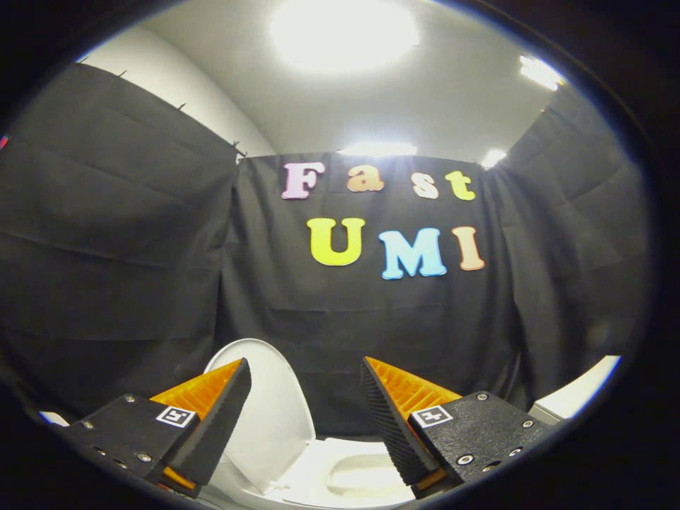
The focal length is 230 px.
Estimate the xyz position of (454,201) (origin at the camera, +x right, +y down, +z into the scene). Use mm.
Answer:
(728, -387, 1309)

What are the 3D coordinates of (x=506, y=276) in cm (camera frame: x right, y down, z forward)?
(92.5, 12.1, 104.0)

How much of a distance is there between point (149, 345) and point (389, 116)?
3218 mm

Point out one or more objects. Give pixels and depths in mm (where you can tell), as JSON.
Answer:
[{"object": "black cloth wall", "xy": [121, 248], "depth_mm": 588}, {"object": "ceiling", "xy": [454, 99]}, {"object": "toilet seat", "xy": [348, 471]}, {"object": "toilet lid", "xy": [267, 411]}]

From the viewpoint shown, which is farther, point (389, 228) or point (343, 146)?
point (343, 146)

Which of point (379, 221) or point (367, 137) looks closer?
point (379, 221)

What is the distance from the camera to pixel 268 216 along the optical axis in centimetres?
126.4

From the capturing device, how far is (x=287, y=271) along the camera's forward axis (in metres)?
1.142

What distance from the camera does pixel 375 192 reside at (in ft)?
4.458

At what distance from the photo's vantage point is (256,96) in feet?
7.059

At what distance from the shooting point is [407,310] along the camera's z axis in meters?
1.069

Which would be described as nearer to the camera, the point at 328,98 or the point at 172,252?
the point at 172,252

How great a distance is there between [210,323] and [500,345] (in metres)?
1.506

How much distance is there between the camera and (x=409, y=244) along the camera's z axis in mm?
1212

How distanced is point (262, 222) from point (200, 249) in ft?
1.285

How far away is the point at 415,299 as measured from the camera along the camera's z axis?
3.577 feet

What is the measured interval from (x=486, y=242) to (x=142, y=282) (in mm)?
1736

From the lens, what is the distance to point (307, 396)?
889 millimetres
